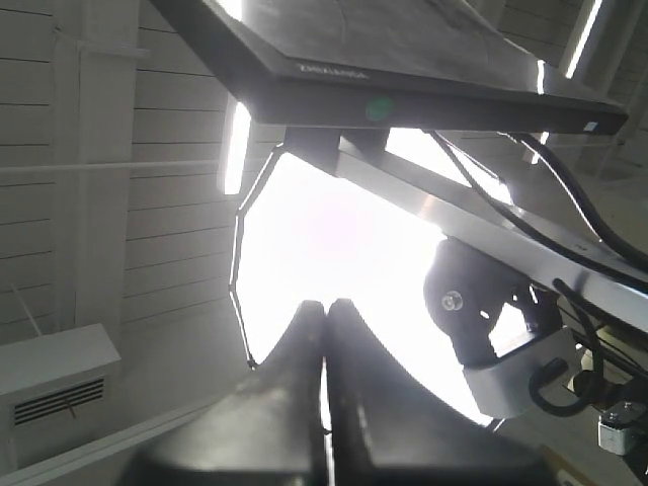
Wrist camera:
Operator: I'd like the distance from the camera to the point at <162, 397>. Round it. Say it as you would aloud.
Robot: Three hundred twenty-six centimetres.
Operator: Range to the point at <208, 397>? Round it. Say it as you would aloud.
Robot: Three hundred thirty-four centimetres.
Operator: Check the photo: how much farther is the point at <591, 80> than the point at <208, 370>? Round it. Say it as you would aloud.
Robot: One hundred eight centimetres.
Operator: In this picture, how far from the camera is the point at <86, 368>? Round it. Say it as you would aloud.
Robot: Two hundred ninety-one centimetres.
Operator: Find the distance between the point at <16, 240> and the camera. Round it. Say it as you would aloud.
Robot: Two hundred eighty-one centimetres.
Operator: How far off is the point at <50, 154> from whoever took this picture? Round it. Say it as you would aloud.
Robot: Two hundred seventy centimetres.
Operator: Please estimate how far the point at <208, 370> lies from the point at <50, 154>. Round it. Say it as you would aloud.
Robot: One hundred seventy-six centimetres.
